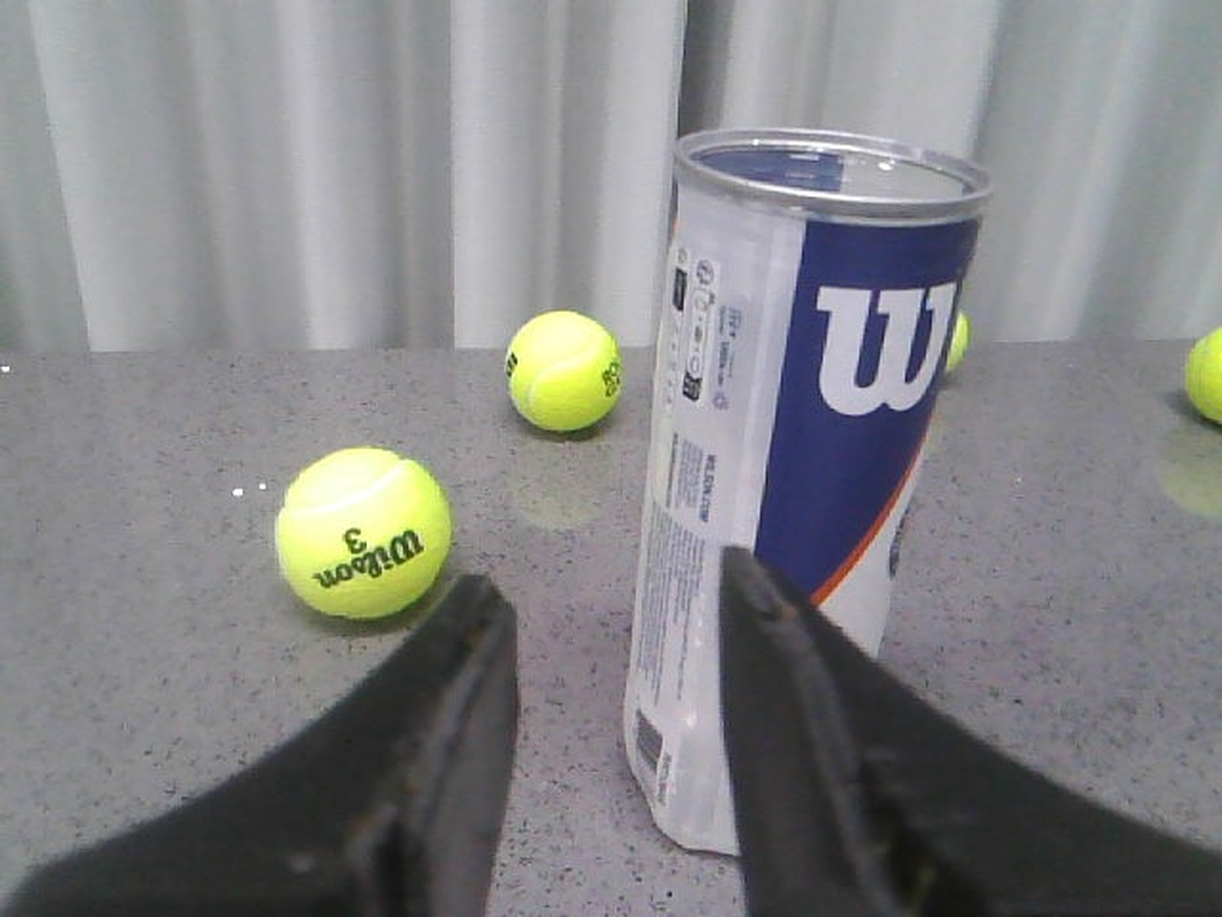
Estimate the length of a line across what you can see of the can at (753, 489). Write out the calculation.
Actual size ~ 6.7 cm
Opposite edges: (648, 480), (905, 504)
Apparent size = sqrt((905 - 648)**2 + (504 - 480)**2) = 258 px
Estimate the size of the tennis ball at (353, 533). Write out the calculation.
Actual size ~ 6.6 cm
Opposite edges: (275, 533), (451, 533)
Apparent size = 451 - 275 = 176 px
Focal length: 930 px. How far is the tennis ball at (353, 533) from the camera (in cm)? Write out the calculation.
Distance = focal length * actual size / apparent size = 930 * 6.6 / 176 = 34.9 cm
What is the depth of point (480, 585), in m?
0.11
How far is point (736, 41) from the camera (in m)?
0.59
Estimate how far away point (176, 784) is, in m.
0.31
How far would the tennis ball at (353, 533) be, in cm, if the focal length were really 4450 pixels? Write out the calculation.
Distance = focal length * actual size / apparent size = 4450 * 6.6 / 176 = 166.9 cm
